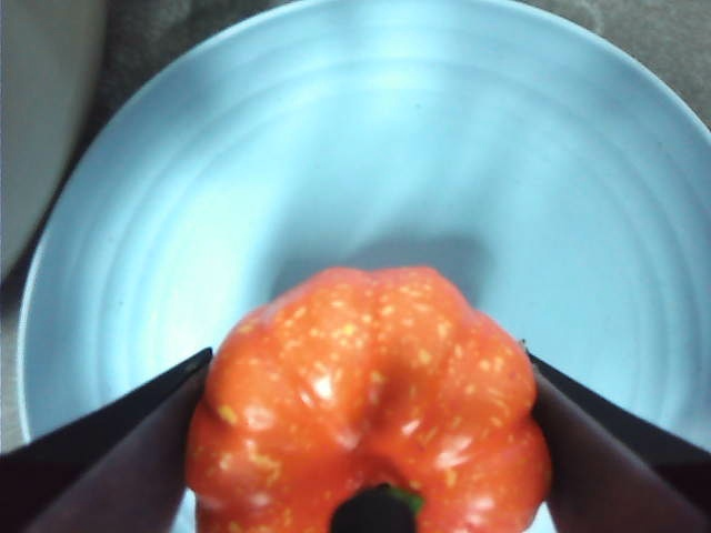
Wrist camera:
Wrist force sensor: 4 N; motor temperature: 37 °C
Question: What's the distance to the spot at pixel 678,375 from the camera position? (Unit: inches)
Answer: about 5.9 inches

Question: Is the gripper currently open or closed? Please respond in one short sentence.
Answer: The gripper is closed around an object.

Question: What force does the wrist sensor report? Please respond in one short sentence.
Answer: The wrist force sensor reports 4 N.

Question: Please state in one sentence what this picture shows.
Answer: The picture shows a gripper holding a shiny, ribbed, orange-red pumpkin-like object with yellow speckles over a light blue plate.

Question: Which is the more faraway one, the plate seen at 367,146 or the pumpkin seen at 367,379?
Answer: the plate

Question: From the camera's point of view, is the spot at pixel 630,109 more than 10 inches away? (Y/N)
Answer: N

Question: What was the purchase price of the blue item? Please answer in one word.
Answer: Unknown.

